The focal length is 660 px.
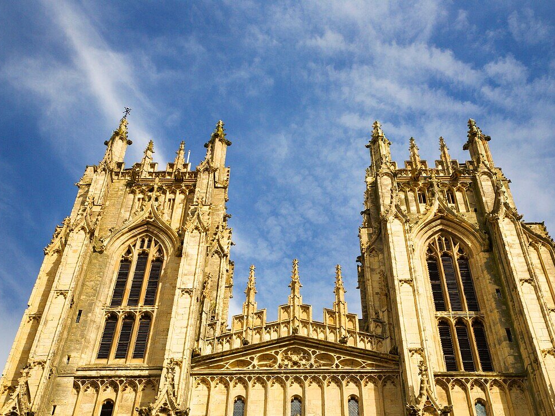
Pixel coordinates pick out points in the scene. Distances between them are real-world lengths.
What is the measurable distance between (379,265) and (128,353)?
12.0m

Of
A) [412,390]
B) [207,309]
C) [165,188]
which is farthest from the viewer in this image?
[165,188]

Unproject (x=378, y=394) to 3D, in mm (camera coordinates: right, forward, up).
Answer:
(3766, 24506, -6939)

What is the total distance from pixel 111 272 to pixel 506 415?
713 inches

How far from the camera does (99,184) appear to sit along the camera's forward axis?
33.9m

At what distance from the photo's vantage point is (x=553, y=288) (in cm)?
2808

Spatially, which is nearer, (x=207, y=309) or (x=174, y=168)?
(x=207, y=309)

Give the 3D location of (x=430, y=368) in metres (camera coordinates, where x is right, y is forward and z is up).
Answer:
(5.60, 24.07, -5.89)

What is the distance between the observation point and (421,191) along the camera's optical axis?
113 feet

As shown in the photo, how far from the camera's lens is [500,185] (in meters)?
32.0

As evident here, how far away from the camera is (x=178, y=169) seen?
36435 mm

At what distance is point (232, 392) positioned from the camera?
24796 millimetres

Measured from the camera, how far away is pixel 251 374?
82.6 feet

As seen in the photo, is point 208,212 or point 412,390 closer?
point 412,390

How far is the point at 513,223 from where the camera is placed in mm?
30097

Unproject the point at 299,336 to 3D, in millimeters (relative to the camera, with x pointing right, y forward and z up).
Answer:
(855, 26083, -5079)

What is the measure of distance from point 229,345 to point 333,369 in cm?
435

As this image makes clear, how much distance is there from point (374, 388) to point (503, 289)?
8027mm

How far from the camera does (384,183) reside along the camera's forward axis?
33230 millimetres

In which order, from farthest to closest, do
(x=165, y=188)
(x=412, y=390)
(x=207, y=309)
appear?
(x=165, y=188), (x=207, y=309), (x=412, y=390)

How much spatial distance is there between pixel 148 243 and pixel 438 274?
1400 centimetres

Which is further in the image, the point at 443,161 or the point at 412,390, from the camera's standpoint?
the point at 443,161

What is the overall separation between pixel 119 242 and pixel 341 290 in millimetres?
11227
